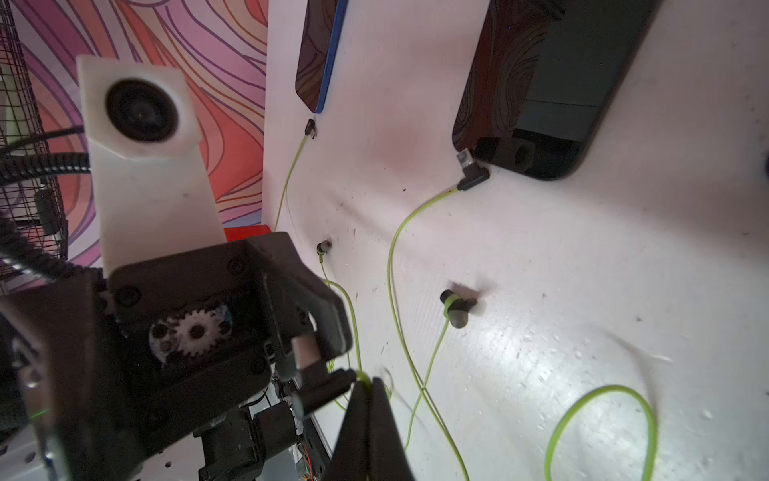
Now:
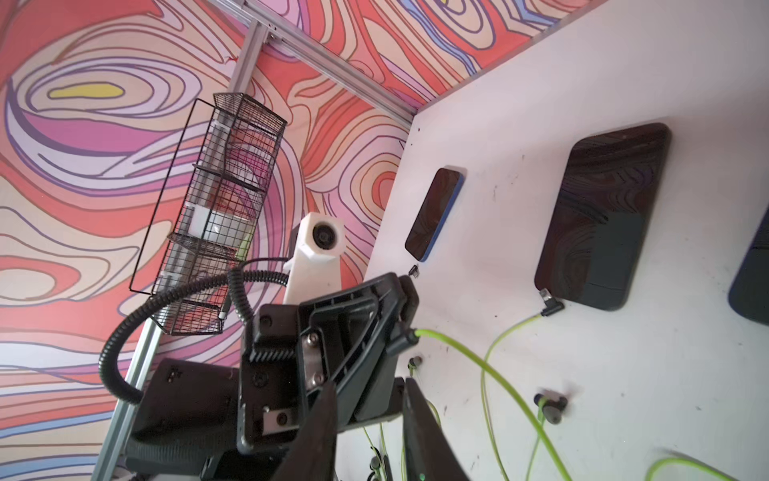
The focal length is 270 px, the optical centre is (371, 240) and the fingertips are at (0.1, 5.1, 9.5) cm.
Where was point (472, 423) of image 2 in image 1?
[380, 311]
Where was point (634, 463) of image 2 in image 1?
[539, 370]
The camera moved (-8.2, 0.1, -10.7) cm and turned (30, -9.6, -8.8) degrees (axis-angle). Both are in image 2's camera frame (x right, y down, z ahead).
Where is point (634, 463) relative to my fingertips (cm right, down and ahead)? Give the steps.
Match in image 1: (539, 370)
Lens distortion: small
With the camera's turn undone = (539, 370) rotated by (-30, 9.6, 8.8) degrees = (716, 774)
Parallax in y = 774 - 463 = 311 px
Pixels from centre = 774 - 240 = 534 px
Depth = (focal length * move down - pixels from centre * move ahead) / parallax = (270 * 0.1 - 534 * (-10.7)) / 311 = (27 - (-5713.8)) / 311 = 5740.8 / 311 = 18.5 cm
Right of the camera ~ 18.1 cm
Down from the camera ~ 14.3 cm
From the fingertips = (right, down, depth) - fingertips = (18.1, 14.3, 18.5) - (0.1, 5.1, 9.5) = (18.0, 9.2, 9.0) cm
Between the fingers? no
